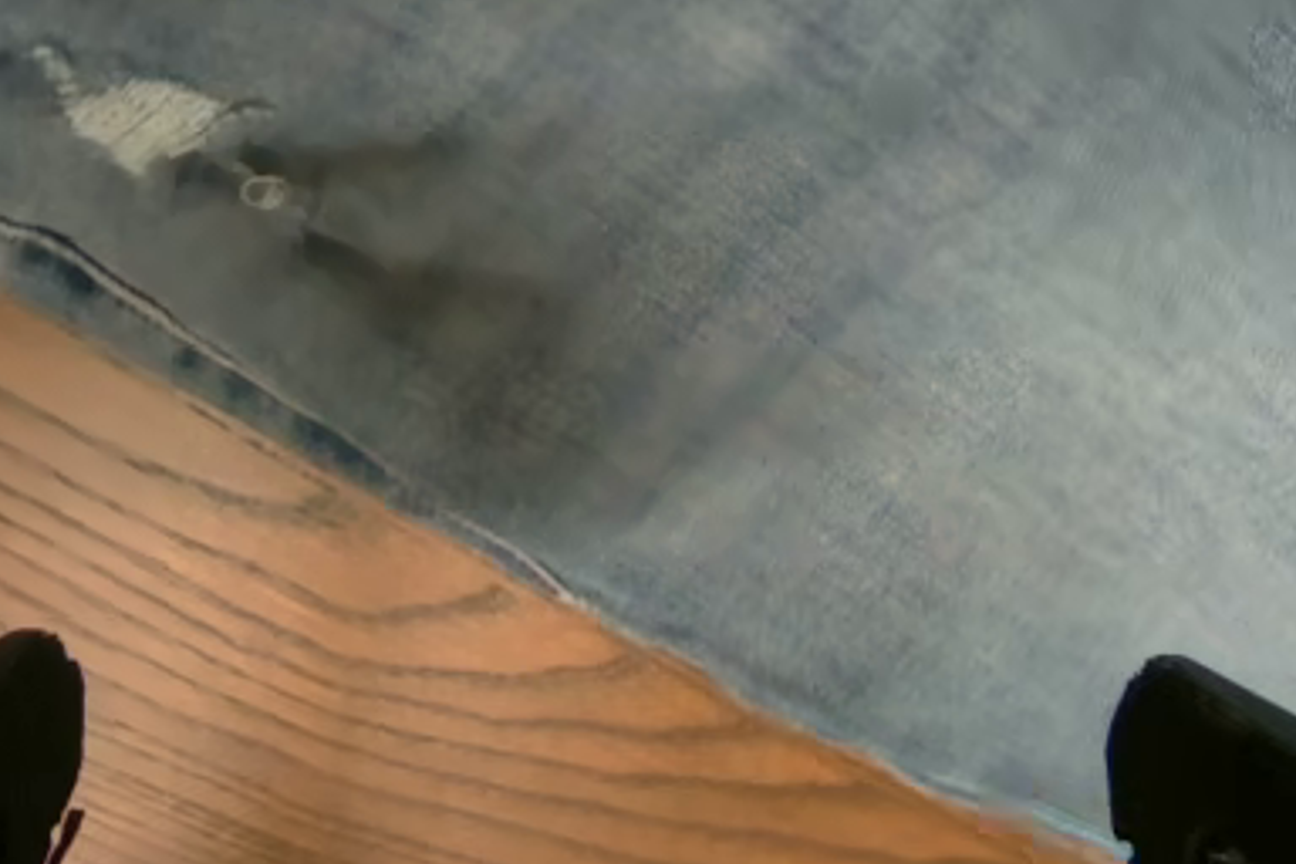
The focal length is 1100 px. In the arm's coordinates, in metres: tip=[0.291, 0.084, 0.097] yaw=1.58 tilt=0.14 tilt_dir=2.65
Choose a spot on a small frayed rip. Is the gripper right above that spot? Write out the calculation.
Small frayed rip: at (146, 119)
Spot straight below the gripper: (562, 304)
Offset right in the image ≈ -0.069 m
Offset up in the image ≈ 0.034 m
Image right, in the arm's axes = (cos(yaw), sin(yaw)) = (cos(1.58), sin(1.58)) = (-0.009, 1.000)
Image up, in the arm's axes = (-sin(yaw), cos(yaw)) = (-1.000, -0.009)
Move = offset right × image right + offset up × image up = -0.069 × (-0.009, 1.000) + 0.034 × (-1.000, -0.009) = (-0.033, -0.069) m
New position = tip + move = (0.291, 0.084) + (-0.033, -0.069) = (0.258, 0.015) m
Distance to move = √((-0.033)² + (-0.069)²) = 0.076 m
Lined up (within 0.02 m)? 0.076 ≥ 0.02, so no
